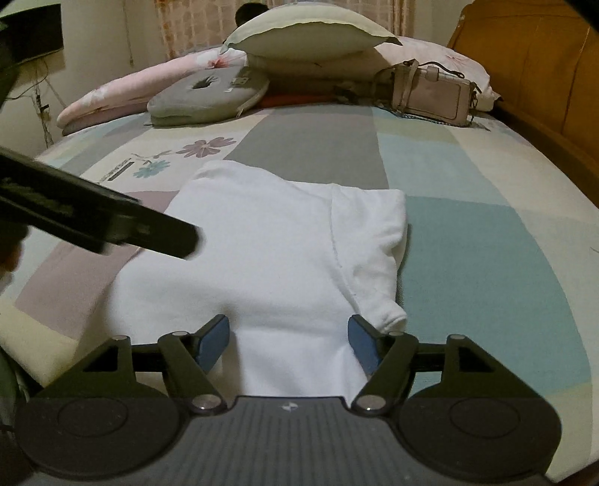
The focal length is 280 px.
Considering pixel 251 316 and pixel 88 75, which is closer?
pixel 251 316

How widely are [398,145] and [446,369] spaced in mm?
434

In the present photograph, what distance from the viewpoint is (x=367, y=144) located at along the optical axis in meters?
0.418

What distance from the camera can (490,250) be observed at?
21.7 centimetres

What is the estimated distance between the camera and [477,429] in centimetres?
4.0

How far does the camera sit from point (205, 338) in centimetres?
10.1

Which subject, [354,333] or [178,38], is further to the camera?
[178,38]

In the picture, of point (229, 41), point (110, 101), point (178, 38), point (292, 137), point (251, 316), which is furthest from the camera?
point (178, 38)

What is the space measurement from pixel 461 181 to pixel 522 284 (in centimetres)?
18.8

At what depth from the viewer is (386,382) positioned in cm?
6.4

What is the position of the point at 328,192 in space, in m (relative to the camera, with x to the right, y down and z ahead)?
(0.035, -0.058, 0.252)

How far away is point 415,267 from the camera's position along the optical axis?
0.211 metres

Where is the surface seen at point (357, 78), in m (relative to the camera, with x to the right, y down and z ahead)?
(0.197, -0.514, 0.679)

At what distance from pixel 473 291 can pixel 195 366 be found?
0.206 metres

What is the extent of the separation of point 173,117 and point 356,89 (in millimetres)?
483

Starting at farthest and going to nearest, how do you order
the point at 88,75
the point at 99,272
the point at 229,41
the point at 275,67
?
the point at 88,75 → the point at 275,67 → the point at 229,41 → the point at 99,272

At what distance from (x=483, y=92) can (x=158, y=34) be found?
2937mm

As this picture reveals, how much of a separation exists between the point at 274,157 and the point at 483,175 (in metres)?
0.317

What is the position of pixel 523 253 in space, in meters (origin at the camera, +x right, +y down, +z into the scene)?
(0.237, -0.002, 0.209)

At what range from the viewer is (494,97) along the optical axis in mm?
637

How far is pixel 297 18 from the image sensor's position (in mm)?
490

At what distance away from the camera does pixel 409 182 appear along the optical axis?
1.033ft

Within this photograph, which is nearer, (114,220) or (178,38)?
(114,220)
